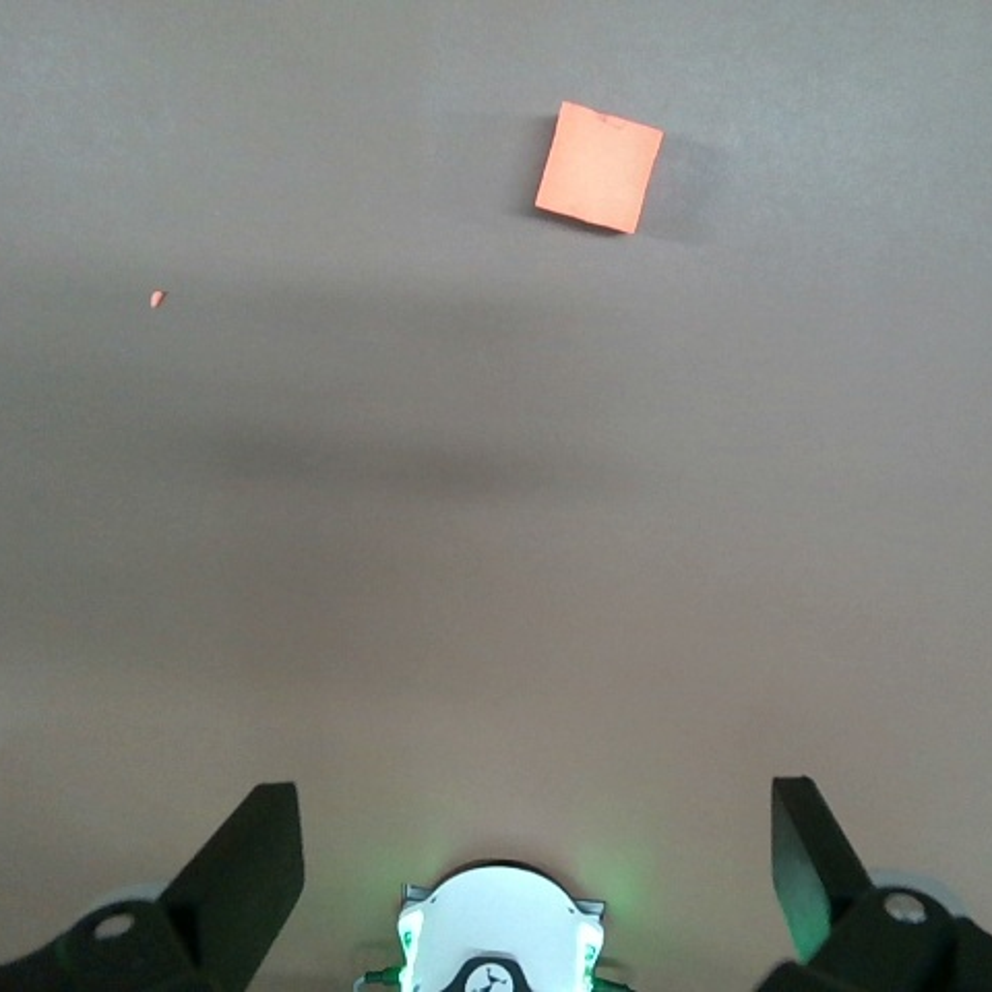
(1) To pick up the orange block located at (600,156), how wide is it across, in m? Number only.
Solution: 0.060
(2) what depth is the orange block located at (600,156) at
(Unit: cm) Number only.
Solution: 47.0
